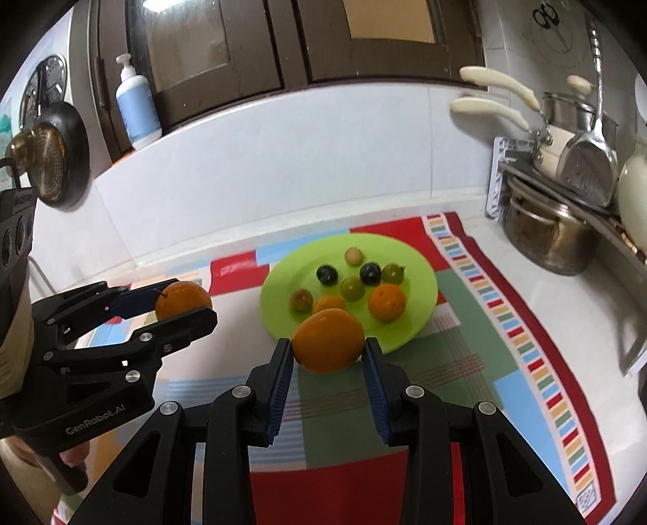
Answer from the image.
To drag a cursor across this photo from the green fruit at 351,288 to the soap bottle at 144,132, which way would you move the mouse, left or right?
left
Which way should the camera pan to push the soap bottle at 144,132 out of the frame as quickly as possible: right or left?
right
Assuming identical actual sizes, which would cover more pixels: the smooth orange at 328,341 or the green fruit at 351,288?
the smooth orange
